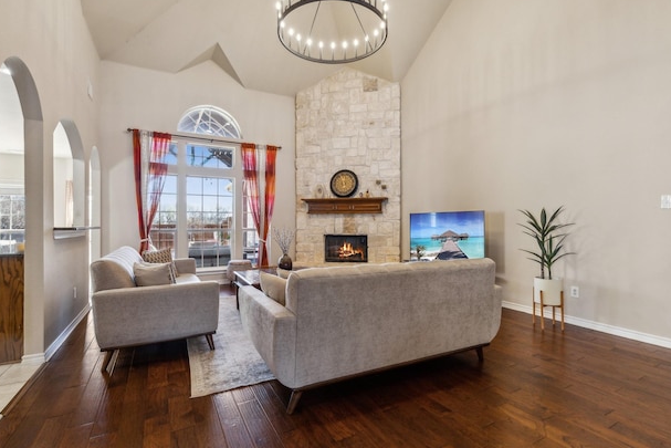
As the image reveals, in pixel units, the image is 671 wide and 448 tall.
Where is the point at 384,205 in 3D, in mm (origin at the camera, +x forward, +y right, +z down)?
(6362, 953, -368)

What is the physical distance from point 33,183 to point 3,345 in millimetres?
1330

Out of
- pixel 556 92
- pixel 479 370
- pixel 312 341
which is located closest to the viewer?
pixel 312 341

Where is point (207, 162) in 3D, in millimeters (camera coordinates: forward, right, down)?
(6083, -2394, -1156)

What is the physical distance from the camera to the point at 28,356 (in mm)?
2655

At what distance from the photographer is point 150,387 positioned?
2.31 meters

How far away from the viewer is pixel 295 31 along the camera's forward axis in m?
5.88

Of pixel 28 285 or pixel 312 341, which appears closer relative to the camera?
pixel 312 341

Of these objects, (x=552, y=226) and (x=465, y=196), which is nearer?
(x=552, y=226)

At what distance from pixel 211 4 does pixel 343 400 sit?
574 centimetres

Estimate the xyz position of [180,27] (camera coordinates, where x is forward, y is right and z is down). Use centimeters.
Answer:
(515, -244, -311)

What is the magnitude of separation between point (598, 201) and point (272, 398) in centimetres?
373

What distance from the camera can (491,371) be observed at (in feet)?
8.32

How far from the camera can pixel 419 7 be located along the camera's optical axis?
5.24 m

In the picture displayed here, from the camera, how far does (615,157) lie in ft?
10.9

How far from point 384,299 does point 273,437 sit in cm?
101

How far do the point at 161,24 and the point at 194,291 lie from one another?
14.8 ft

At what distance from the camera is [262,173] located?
6425mm

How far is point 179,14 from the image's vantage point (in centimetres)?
500

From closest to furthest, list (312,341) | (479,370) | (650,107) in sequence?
(312,341), (479,370), (650,107)

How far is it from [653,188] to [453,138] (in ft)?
8.56

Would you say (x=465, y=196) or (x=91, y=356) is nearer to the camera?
(x=91, y=356)

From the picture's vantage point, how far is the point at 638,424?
1868mm
